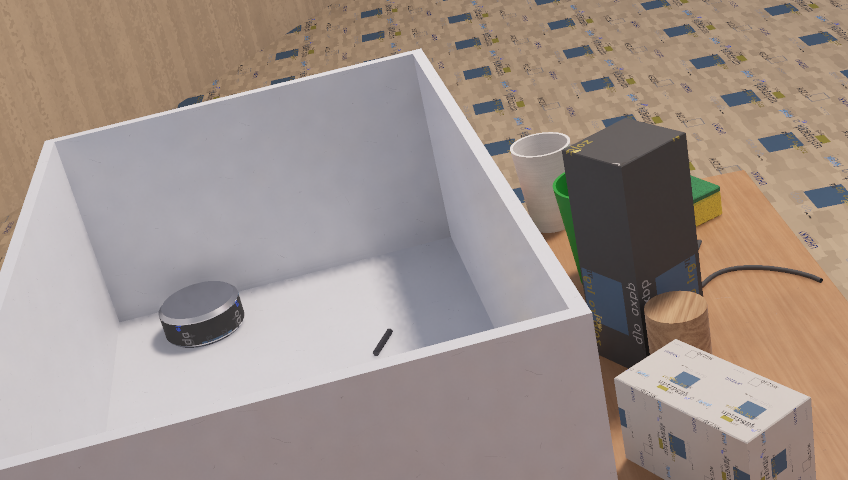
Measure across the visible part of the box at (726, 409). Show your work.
Physical size ≈ 14.3 cm
Edges: (619, 409), (811, 409)
Apparent size = 811 - 619 = 192 px
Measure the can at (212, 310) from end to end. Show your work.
Physical size ≈ 8.2 cm
Edges: (163, 327), (240, 301)
Apparent size = sqrt((240 - 163)^2 + (327 - 301)^2) = 81 px
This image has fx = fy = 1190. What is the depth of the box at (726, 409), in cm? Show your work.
Distance = focal length * physical size / apparent size = 1190 * 14.3 / 192 = 88.6 cm
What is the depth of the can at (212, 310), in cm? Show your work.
Distance = focal length * physical size / apparent size = 1190 * 8.2 / 81 = 120.5 cm
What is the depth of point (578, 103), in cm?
376.6
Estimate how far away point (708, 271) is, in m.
1.161
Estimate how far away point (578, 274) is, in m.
1.207
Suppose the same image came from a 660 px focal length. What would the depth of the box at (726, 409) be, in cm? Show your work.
Distance = focal length * physical size / apparent size = 660 * 14.3 / 192 = 49.2 cm
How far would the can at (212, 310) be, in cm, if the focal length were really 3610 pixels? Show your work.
Distance = focal length * physical size / apparent size = 3610 * 8.2 / 81 = 365.5 cm
